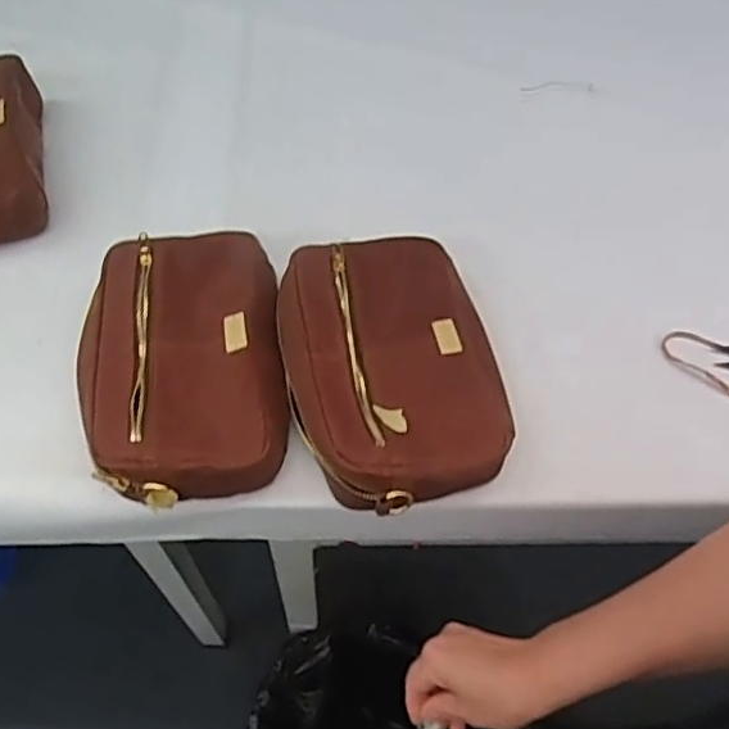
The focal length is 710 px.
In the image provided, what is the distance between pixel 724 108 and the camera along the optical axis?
1.27 m

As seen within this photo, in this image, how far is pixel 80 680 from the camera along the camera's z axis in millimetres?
1756

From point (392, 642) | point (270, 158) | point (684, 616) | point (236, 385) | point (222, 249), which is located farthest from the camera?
point (270, 158)

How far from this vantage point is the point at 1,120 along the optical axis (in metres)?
0.61

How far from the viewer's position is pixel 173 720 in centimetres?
181.4

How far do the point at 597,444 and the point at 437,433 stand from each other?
0.426 ft

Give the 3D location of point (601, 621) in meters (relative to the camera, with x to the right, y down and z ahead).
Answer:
(0.147, 0.161, 0.467)

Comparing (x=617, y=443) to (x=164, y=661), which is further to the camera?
(x=164, y=661)

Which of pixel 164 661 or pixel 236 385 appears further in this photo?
pixel 164 661

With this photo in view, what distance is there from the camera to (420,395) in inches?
18.90

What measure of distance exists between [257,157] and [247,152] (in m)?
0.02

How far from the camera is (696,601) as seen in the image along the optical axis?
1.384 feet

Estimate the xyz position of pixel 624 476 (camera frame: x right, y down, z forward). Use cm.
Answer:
(17.5, 7.6, 50.6)

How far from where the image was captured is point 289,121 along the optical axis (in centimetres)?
104.6

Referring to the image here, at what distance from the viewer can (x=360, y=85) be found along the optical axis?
96.5 centimetres

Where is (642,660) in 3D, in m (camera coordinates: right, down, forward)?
(0.162, 0.173, 0.440)

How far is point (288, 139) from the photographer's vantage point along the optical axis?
1074 mm

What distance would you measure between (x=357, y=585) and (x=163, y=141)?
2.394 feet

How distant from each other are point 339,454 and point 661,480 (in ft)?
0.73

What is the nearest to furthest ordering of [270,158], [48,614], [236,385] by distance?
[236,385], [270,158], [48,614]

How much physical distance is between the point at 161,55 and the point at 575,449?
2.684 ft

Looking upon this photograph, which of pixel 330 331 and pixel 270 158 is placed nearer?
pixel 330 331

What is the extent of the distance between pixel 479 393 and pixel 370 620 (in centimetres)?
57.7
